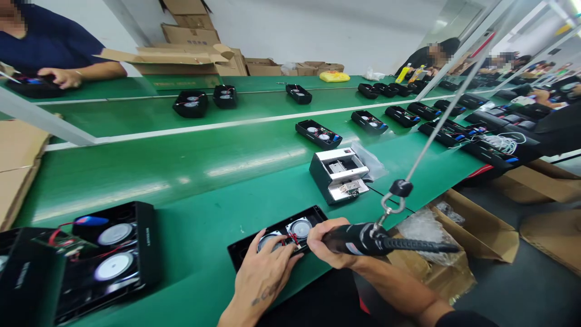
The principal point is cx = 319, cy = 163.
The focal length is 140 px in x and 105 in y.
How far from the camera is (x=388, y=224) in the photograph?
0.452 meters

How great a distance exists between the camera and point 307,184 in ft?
1.664

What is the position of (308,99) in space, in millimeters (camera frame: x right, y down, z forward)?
(-71, -539, 906)

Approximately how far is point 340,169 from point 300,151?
0.255 m

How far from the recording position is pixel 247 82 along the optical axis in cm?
105.5

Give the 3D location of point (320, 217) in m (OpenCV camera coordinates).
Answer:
(0.004, 0.189, 0.373)

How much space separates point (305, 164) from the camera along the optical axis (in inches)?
22.24

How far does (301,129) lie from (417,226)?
96.4 cm

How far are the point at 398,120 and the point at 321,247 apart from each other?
1.047 metres

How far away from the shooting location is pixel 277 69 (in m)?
2.335

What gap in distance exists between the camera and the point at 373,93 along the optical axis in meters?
1.150

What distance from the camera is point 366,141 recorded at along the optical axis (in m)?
0.864

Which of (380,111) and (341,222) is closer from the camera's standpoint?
(341,222)

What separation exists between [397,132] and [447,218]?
77.8 centimetres

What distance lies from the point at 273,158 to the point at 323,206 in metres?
0.312

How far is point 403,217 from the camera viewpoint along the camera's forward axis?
1.556 feet

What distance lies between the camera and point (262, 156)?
585mm

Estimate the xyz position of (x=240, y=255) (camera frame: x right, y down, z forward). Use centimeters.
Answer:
(-15.9, 24.8, 28.7)

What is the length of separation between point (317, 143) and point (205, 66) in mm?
840
